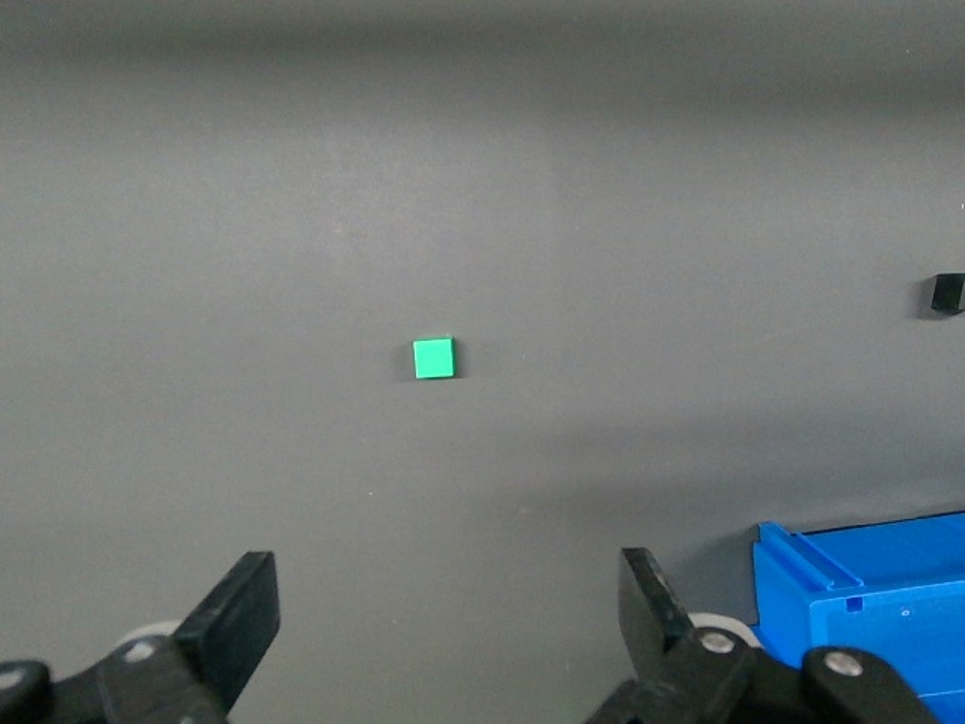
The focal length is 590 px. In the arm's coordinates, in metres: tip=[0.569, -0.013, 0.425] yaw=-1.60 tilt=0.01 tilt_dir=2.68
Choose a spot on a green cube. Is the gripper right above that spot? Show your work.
Green cube: at (433, 353)
Where the gripper would land: (480, 386)
Offset right in the picture ≈ -0.045 m
Offset up in the picture ≈ 0.035 m
Picture right, in the arm's axes = (cos(yaw), sin(yaw)) = (cos(-1.60), sin(-1.60)) = (-0.029, -1.000)
Picture up, in the arm's axes = (-sin(yaw), cos(yaw)) = (1.000, -0.029)
Move = offset right × picture right + offset up × picture up = -0.045 × (-0.029, -1.000) + 0.035 × (1.000, -0.029) = (0.036, 0.044) m
Target = tip + move = (0.569, -0.013) + (0.036, 0.044) = (0.605, 0.031) m
Distance to move = √(0.036² + 0.044²) = 0.057 m
Lined up (within 0.02 m)? 0.057 ≥ 0.02, so no
